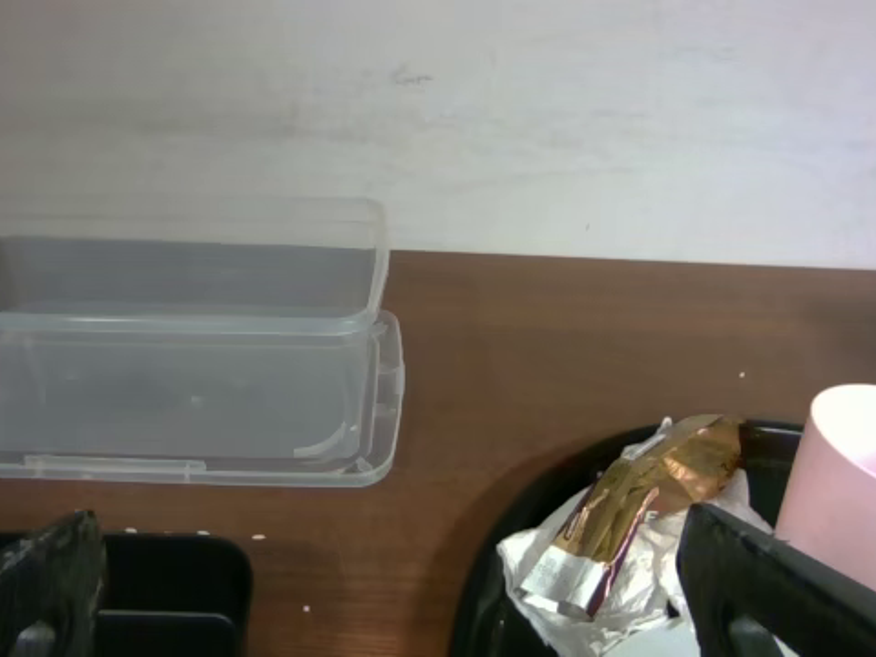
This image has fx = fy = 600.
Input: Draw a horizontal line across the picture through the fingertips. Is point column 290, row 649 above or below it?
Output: below
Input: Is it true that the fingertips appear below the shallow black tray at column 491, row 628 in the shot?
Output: no
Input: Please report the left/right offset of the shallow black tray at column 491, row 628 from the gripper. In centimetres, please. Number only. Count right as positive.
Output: 4
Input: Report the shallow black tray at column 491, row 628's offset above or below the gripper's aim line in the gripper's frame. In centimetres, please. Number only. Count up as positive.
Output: -16
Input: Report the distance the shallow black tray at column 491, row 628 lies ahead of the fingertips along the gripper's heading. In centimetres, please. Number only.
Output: 10
